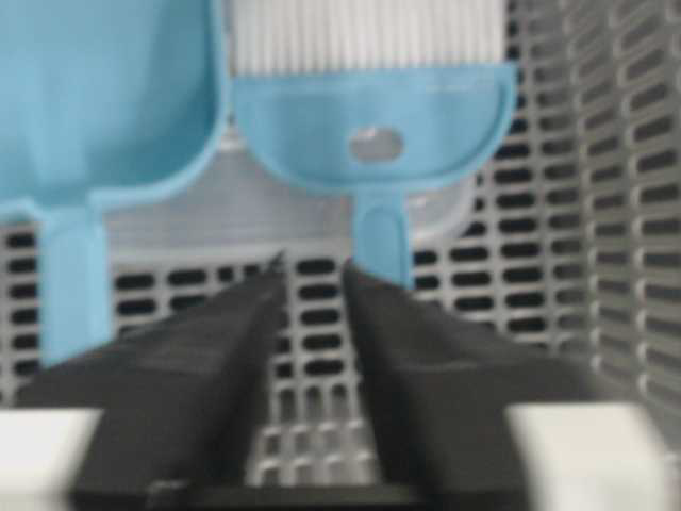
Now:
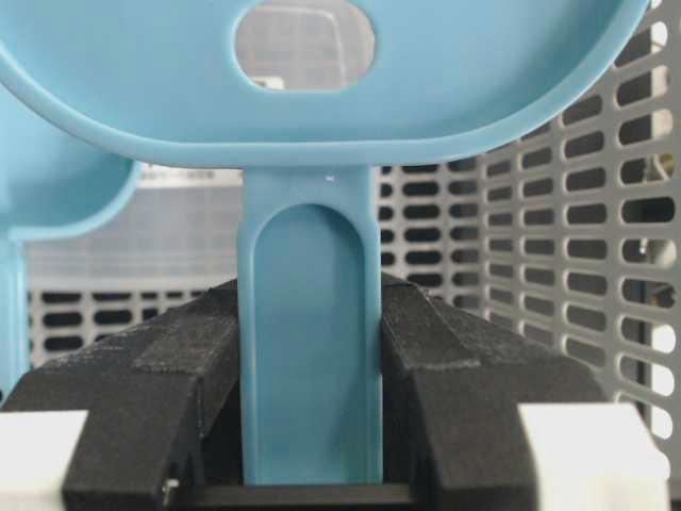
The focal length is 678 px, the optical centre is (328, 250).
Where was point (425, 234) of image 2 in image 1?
[517, 201]
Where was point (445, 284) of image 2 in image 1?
[543, 253]
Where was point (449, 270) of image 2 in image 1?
[547, 238]
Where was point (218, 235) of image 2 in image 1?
[301, 201]
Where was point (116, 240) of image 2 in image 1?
[193, 209]
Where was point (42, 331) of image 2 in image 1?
[115, 318]
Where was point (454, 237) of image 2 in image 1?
[549, 203]
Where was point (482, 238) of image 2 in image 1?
[584, 199]
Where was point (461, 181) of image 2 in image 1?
[554, 141]
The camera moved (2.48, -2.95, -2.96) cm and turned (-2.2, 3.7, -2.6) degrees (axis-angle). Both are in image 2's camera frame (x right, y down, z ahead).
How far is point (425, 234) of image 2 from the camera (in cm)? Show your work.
In image 1: (517, 201)
Lens distortion: small
Without the rotation = (517, 201) rotated by (2.2, -3.7, 2.6) degrees = (474, 183)
Disparity in y = 183 − 234 = -51 px
Pixels from centre = 183 − 250 = -67 px
Depth = (focal length × move down − pixels from centre × move ahead) / disparity = (678 × (-2.95) − (-67) × (-2.96)) / (-51) = (-2000.1 − 198.32) / (-51) = -2198.42 / (-51) = 43.1 cm
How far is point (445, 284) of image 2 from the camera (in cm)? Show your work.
In image 1: (543, 253)
Lens distortion: small
Without the rotation = (543, 253) rotated by (2.2, -3.7, 2.6) degrees = (496, 236)
Disparity in x = 496 − 445 = 51 px
Pixels from centre = 496 − 328 = 168 px
Depth = (focal length × move right − pixels from centre × move ahead) / disparity = (678 × 2.48 − 168 × (-2.96)) / 51 = (1681.44 − (-497.28)) / 51 = 2178.72 / 51 = 42.7 cm
